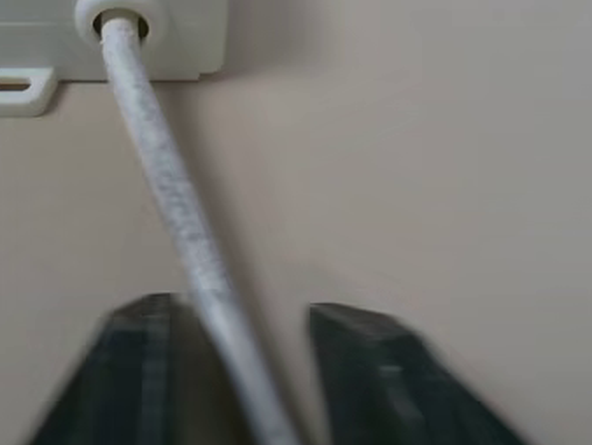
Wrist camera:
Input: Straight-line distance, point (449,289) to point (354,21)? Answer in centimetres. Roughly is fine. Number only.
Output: 7
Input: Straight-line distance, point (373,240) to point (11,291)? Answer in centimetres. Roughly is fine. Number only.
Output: 7
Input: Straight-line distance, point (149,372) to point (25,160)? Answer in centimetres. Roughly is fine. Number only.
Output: 8
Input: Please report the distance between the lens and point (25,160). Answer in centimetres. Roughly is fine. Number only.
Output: 13
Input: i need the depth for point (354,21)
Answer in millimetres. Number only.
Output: 164
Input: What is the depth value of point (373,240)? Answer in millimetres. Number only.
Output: 135
